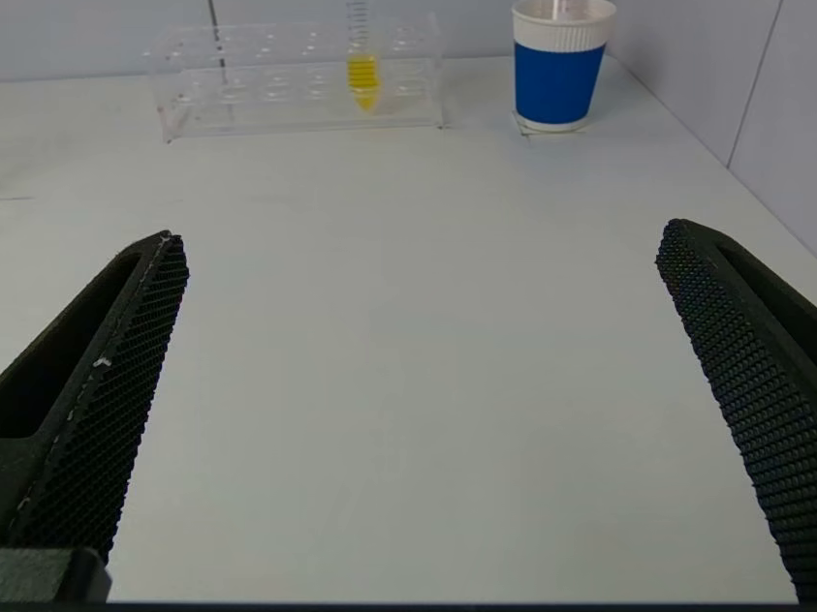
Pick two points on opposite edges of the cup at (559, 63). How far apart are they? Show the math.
True span: about 6.3 cm
Endpoints: (515, 63), (600, 63)
Span in the image = 600 - 515 = 85 px
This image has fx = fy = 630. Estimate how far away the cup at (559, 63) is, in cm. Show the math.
Depth = focal length * true span / span in the image = 630 * 6.3 / 85 = 46.7 cm
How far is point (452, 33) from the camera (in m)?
0.66
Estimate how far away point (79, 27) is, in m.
0.65
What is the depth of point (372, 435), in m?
0.28
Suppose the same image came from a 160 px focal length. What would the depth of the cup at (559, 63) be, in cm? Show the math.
Depth = focal length * true span / span in the image = 160 * 6.3 / 85 = 11.9 cm
